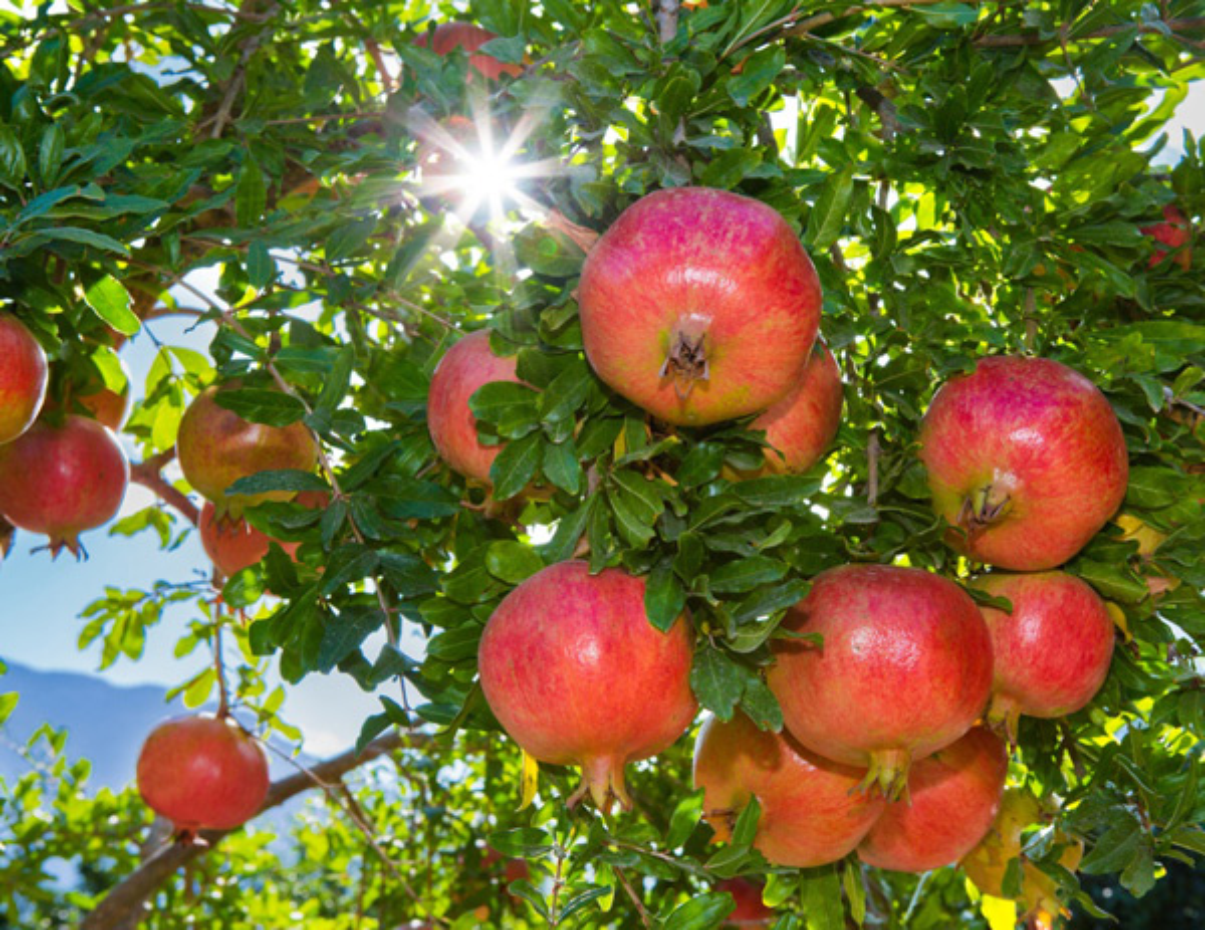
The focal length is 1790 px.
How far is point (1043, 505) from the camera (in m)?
0.859
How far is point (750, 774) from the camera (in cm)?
86.7
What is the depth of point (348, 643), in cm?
89.1
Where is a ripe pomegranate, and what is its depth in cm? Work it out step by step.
Position in the image: (587, 673)
Opposite edges: (525, 581), (643, 758)
Span in the image = sqrt((643 - 525)^2 + (758 - 581)^2) = 213 px
Physical span ≈ 8.8 cm
Distance = focal length * physical span / span in the image = 1790 * 8.8 / 213 = 74.0 cm
